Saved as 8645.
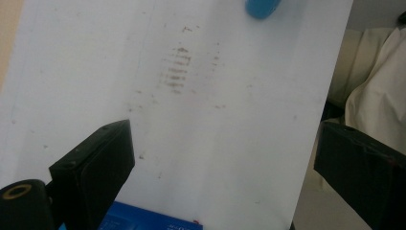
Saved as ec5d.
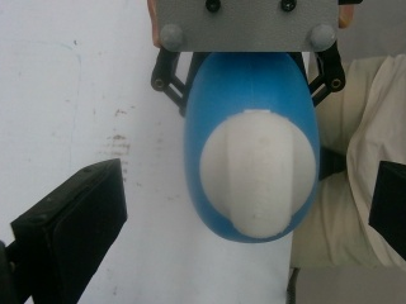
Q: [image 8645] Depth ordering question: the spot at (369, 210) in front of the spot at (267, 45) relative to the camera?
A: yes
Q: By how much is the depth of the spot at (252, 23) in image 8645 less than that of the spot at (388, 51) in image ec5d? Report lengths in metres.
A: 0.663
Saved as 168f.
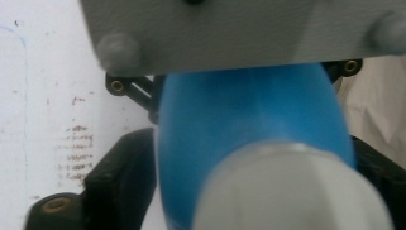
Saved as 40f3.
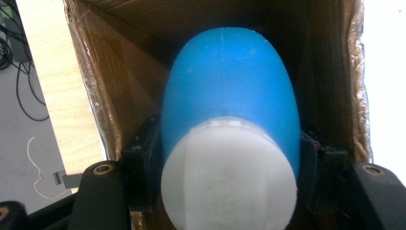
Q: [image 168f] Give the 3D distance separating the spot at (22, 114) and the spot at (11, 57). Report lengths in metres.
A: 0.067
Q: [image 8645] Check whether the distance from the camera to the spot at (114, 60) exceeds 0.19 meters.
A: yes
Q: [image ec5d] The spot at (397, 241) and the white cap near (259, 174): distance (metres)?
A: 0.050
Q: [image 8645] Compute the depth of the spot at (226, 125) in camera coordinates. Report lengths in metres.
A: 0.326
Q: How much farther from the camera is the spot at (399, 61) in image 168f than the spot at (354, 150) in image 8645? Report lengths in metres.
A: 0.300
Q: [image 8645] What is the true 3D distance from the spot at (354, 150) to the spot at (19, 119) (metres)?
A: 0.434
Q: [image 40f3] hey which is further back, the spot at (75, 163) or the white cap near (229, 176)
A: spot at (75, 163)
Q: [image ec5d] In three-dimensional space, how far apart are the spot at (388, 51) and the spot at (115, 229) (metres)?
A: 1.224
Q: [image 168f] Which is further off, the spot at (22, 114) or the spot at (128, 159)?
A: spot at (22, 114)
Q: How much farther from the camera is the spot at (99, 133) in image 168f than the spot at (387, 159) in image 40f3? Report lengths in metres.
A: 0.104
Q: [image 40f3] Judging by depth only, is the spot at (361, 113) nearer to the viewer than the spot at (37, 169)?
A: yes
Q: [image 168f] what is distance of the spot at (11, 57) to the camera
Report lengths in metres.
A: 0.324
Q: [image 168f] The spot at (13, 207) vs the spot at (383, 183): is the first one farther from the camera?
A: yes
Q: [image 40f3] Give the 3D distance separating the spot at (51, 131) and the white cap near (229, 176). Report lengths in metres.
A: 1.344
